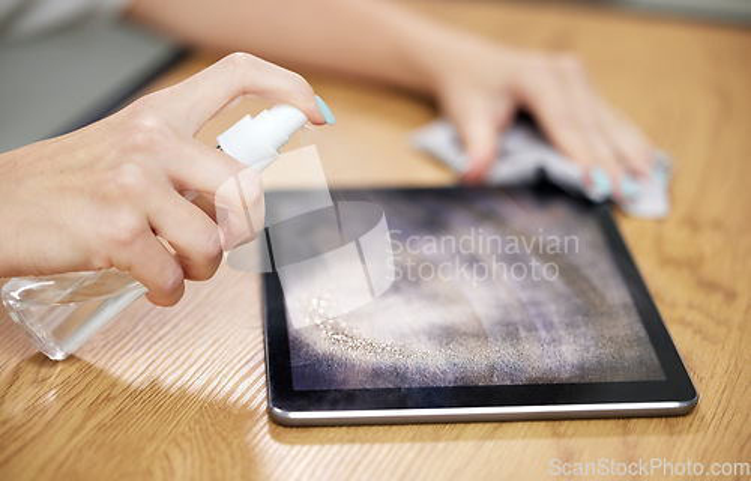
6 cm: is the white spray nozzle wider than that?
[A] No
[B] Yes
Answer: [A] No
What is the true 3D distance from the white spray nozzle @ 262,136 to the microfiber wipe @ 542,161?
[A] 27 cm
[B] 54 cm
Answer: [A] 27 cm
What's the camera depth reading for the tablet?
[A] 41 cm
[B] 59 cm
Answer: [B] 59 cm
What's the range from the camera to the microfiber wipe?
[A] 24 cm
[B] 130 cm
[C] 42 cm
[D] 74 cm
Answer: [D] 74 cm
